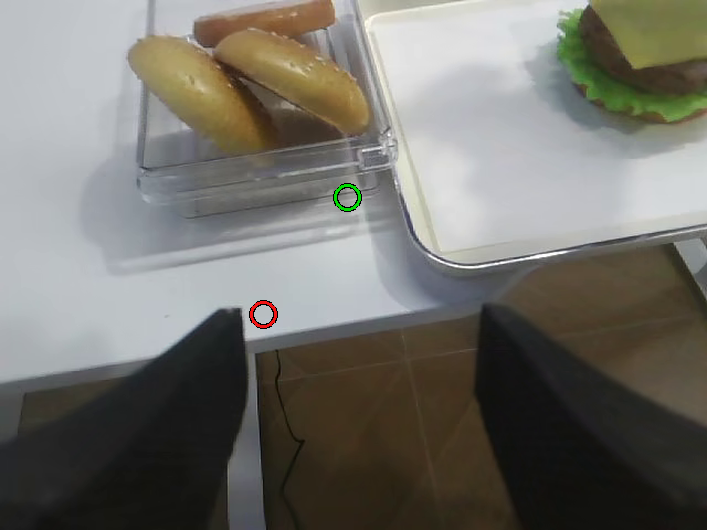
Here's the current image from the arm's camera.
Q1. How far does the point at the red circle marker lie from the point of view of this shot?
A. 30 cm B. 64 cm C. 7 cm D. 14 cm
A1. A

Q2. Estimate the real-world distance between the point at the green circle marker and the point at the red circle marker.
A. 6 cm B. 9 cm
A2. B

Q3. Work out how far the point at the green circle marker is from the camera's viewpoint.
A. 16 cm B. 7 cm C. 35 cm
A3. C

